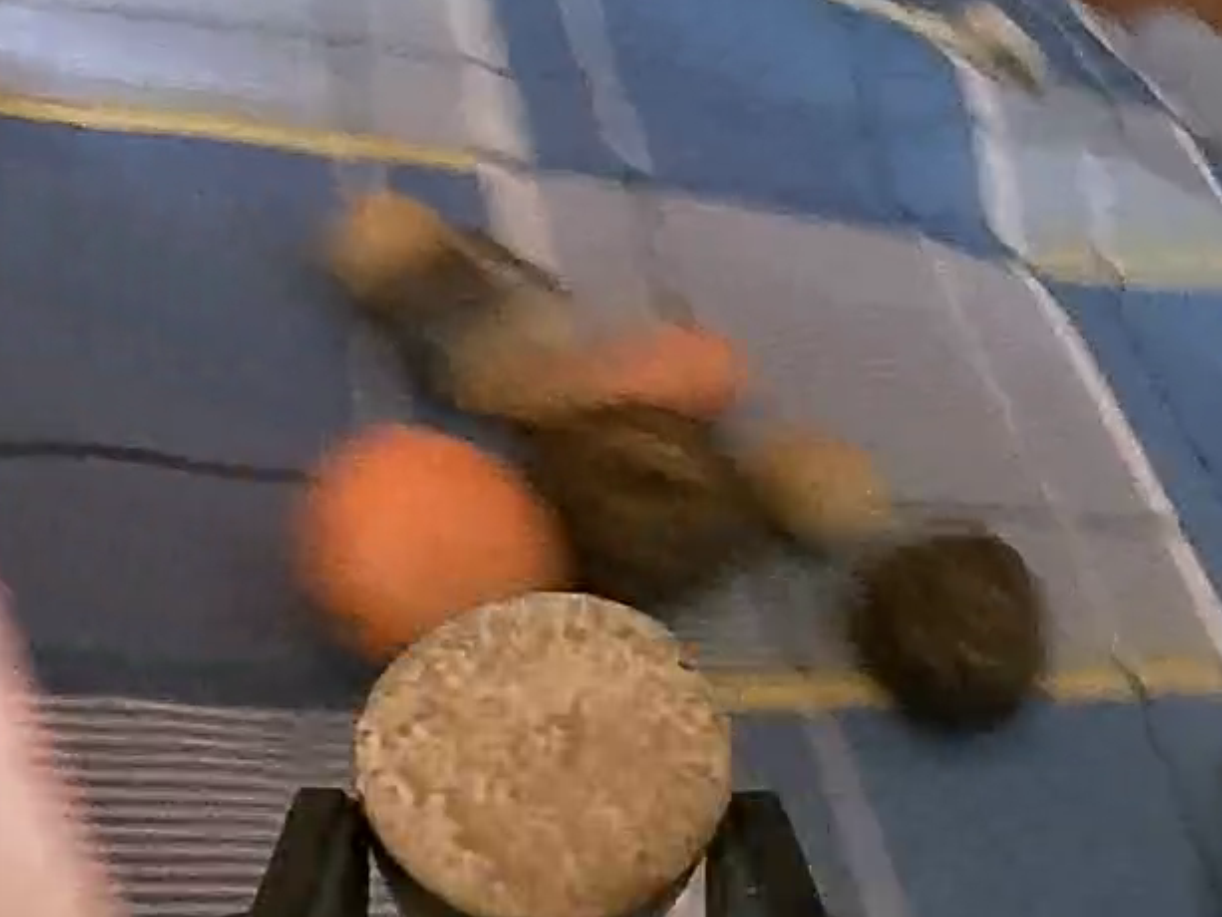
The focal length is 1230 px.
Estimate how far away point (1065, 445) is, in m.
0.307
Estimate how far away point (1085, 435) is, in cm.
31.3
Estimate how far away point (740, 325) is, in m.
0.297
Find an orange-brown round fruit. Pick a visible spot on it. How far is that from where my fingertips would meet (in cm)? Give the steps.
Where the fingertips would meet: pixel (527, 820), depth ≈ 13.1 cm
Orange-brown round fruit: pixel (423, 527), depth ≈ 18.6 cm
Forward = object depth − fingertip depth = 18.6 − 13.1 = 5.5 cm
Right of the fingertips ≈ -1.6 cm
Down from the fingertips ≈ -3.1 cm
Total distance = √(forward² + right² + down²) = √(5.5² + (-1.6)² + (-3.1)²) = 6.5 cm
